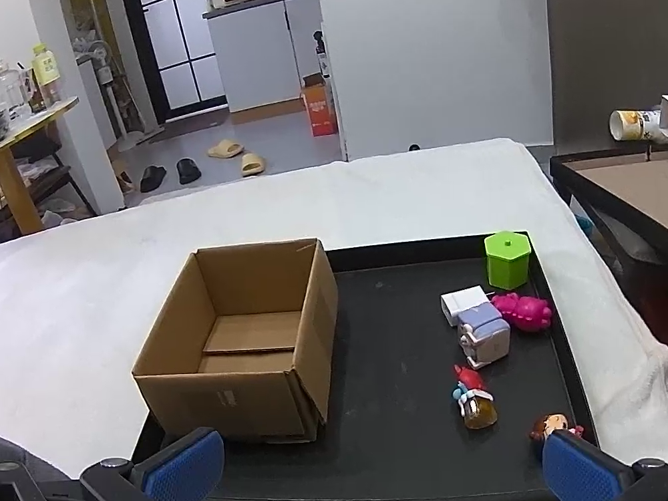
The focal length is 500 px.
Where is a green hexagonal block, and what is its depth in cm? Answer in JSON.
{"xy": [506, 249], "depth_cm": 53.0}
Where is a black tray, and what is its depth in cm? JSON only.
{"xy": [395, 451], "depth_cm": 41.5}
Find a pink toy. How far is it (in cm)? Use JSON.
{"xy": [532, 315], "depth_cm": 47.5}
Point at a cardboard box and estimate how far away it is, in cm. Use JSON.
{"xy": [235, 355], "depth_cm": 52.0}
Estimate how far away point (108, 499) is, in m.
0.07
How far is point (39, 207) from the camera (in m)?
1.47
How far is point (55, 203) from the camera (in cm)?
158.0
